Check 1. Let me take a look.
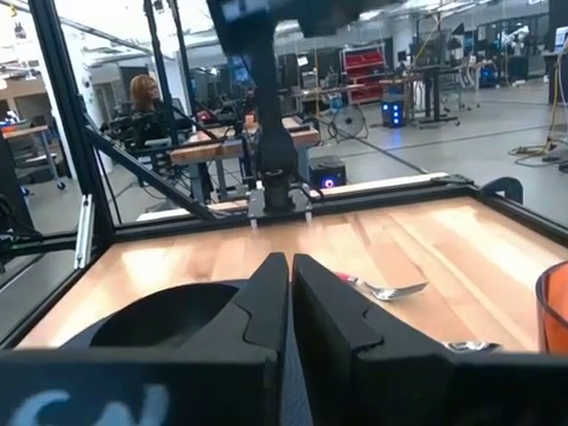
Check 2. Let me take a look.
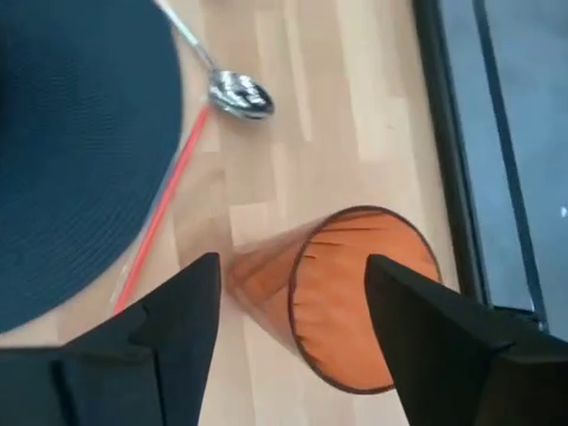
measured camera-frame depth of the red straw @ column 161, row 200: 0.3 m
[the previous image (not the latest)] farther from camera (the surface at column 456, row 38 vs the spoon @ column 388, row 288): the surface at column 456, row 38
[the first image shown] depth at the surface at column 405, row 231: 0.6 m
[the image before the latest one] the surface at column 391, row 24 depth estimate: 4.0 m
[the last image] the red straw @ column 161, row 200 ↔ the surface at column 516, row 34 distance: 2.0 m
